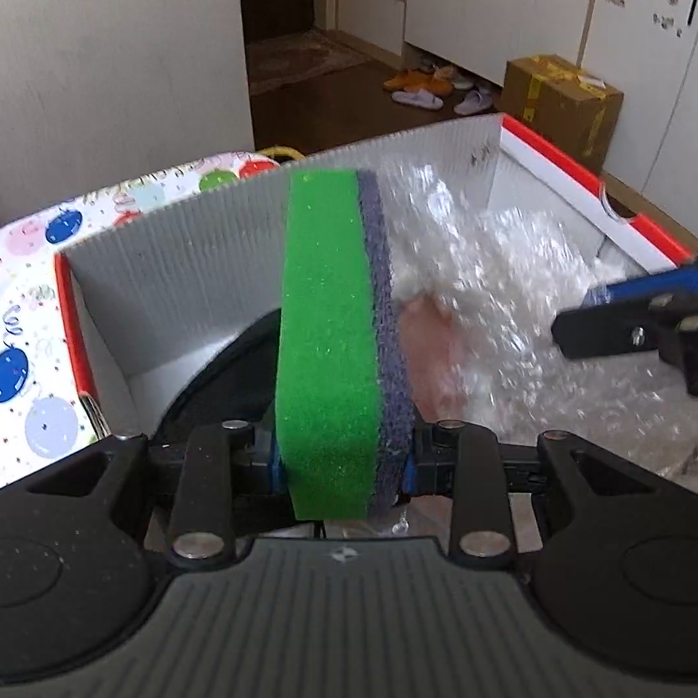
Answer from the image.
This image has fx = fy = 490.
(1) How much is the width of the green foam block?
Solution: 2.2 cm
